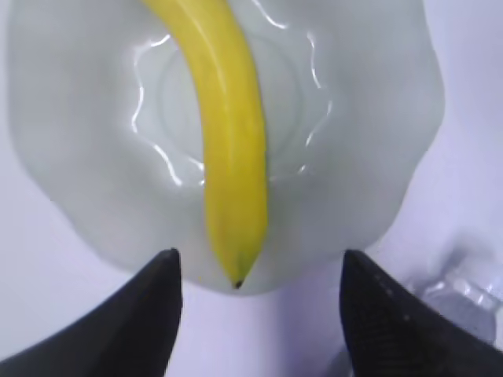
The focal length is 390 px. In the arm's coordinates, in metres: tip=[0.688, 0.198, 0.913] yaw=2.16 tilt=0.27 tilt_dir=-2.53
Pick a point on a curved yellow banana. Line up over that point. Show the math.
Curved yellow banana: pixel (233, 150)
Spot straight below the gripper: (257, 217)
Offset right in the picture ≈ -0.013 m
Offset up in the picture ≈ 0.036 m
Picture right, in the arm's axes = (cos(yaw), sin(yaw)) = (cos(2.16), sin(2.16)) = (-0.556, 0.831)
Picture up, in the arm's axes = (-sin(yaw), cos(yaw)) = (-0.831, -0.556)
Move = offset right × picture right + offset up × picture up = -0.013 × (-0.556, 0.831) + 0.036 × (-0.831, -0.556) = (-0.023, -0.031) m
New position = tip + move = (0.688, 0.198) + (-0.023, -0.031) = (0.665, 0.167) m
Length of the move = √((-0.023)² + (-0.031)²) = 0.039 m
Lined up before moving (within 0.02 m)? 0.039 ≥ 0.02, so no
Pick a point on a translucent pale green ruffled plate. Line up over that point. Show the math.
Translucent pale green ruffled plate: pixel (79, 157)
Spot straight below the gripper: (257, 217)
Offset right in the picture ≈ -0.098 m
Offset up in the picture ≈ 0.031 m
Picture right, in the arm's axes = (cos(yaw), sin(yaw)) = (cos(2.16), sin(2.16)) = (-0.556, 0.831)
Picture up, in the arm's axes = (-sin(yaw), cos(yaw)) = (-0.831, -0.556)
Move = offset right × picture right + offset up × picture up = -0.098 × (-0.556, 0.831) + 0.031 × (-0.831, -0.556) = (0.029, -0.099) m
New position = tip + move = (0.688, 0.198) + (0.029, -0.099) = (0.717, 0.099) m
Length of the move = √(0.029² + (-0.099)²) = 0.103 m
Lined up before moving (within 0.02 m)? 0.103 ≥ 0.02, so no
